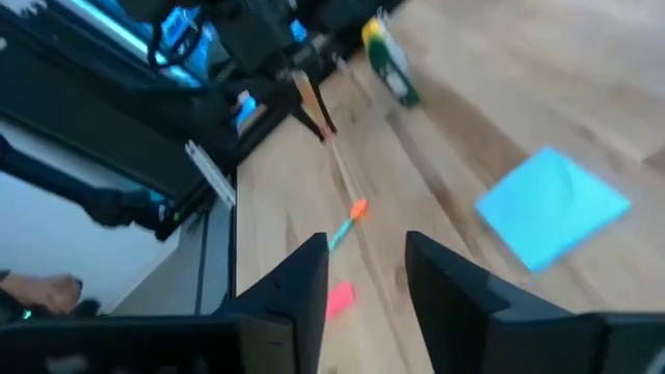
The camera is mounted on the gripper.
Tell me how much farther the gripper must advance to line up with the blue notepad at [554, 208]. 133 millimeters
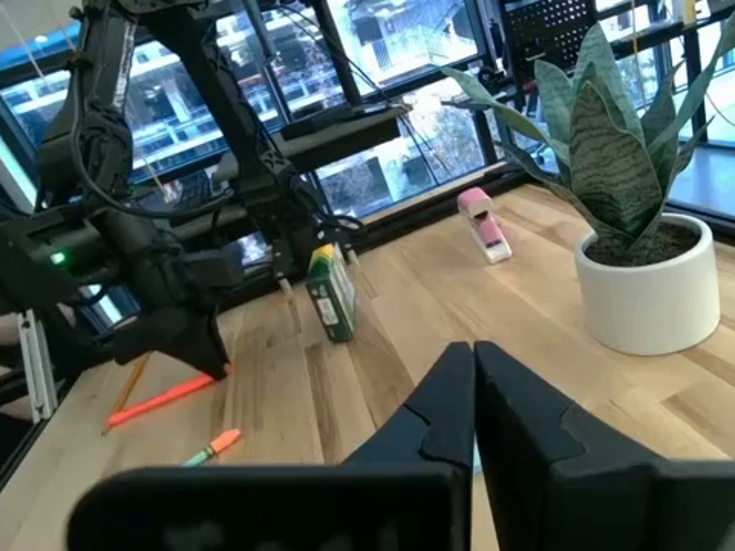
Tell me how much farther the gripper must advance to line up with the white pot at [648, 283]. 218 millimeters
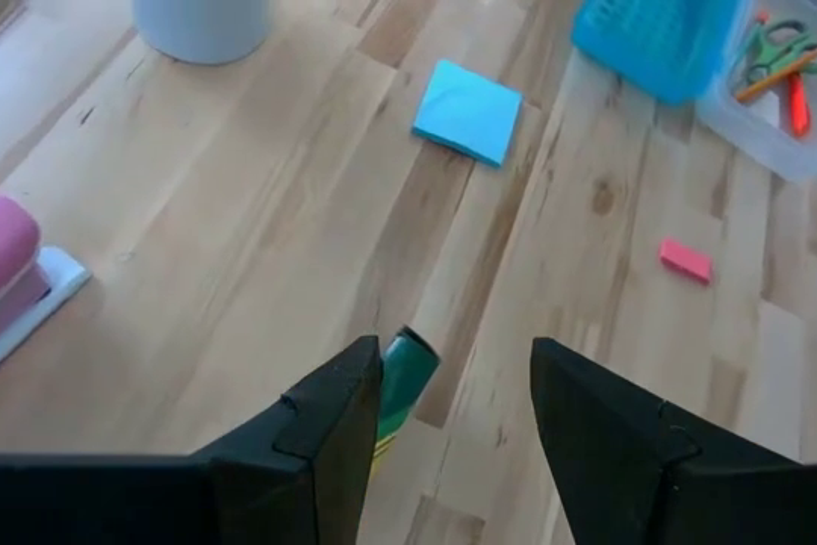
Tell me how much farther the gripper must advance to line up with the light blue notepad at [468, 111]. 323 millimeters
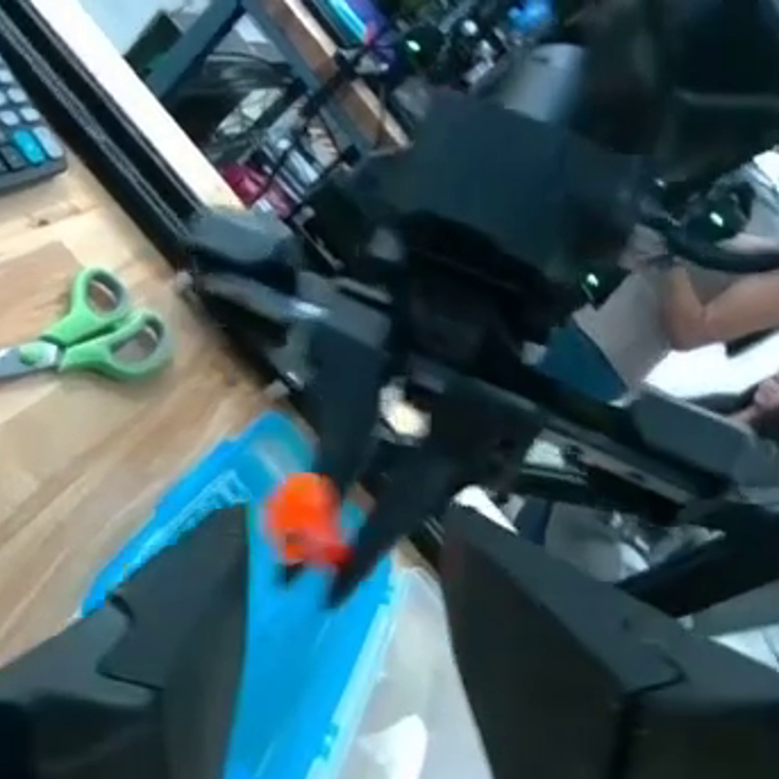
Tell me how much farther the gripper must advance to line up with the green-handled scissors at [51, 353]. 303 millimeters
